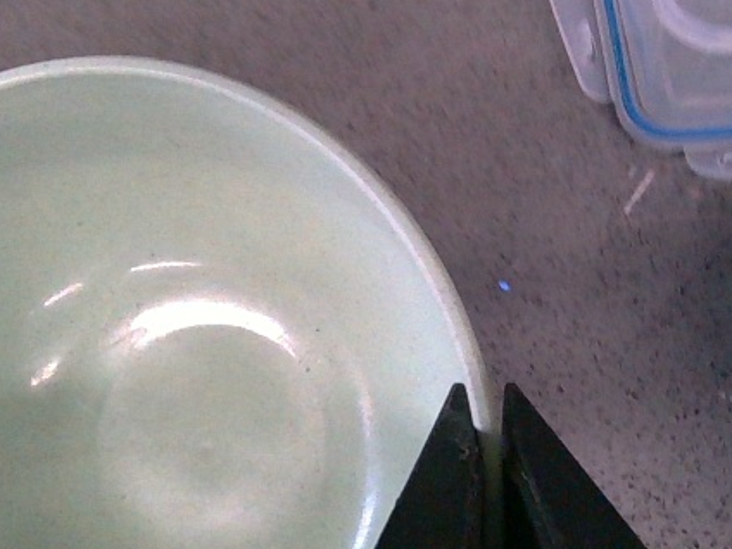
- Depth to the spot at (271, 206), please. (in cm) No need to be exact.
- 14 cm.
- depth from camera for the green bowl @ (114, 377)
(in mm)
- 158 mm.
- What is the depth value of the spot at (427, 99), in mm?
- 291 mm.
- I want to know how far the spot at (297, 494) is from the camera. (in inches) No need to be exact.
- 6 in.
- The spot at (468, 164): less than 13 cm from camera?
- No.
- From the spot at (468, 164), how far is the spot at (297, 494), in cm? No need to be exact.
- 17 cm.
